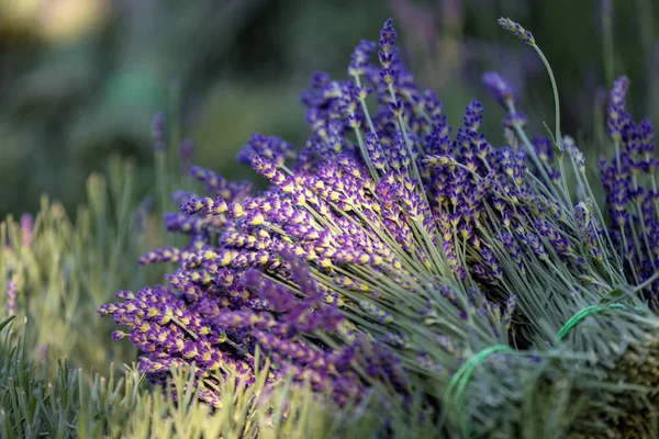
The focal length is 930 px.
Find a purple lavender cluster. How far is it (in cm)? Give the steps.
Position in the image: (350, 239)
Endpoints: (118, 336), (548, 147)
Span in pixels = √((548 - 118)² + (336 - 147)²) = 470 px
True span ≈ 36.6 cm
Distance from the camera = focal length · true span / span in pixels = 930 · 36.6 / 470 = 72.4 cm
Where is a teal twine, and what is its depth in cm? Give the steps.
Position in the image: (587, 314)
Endpoints: (558, 331), (640, 307)
Span in pixels = √((640 - 558)² + (331 - 307)²) = 85 px
True span ≈ 6.2 cm
Distance from the camera = focal length · true span / span in pixels = 930 · 6.2 / 85 = 67.8 cm
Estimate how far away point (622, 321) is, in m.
0.653
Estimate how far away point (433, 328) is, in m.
0.672
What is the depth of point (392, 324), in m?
0.689
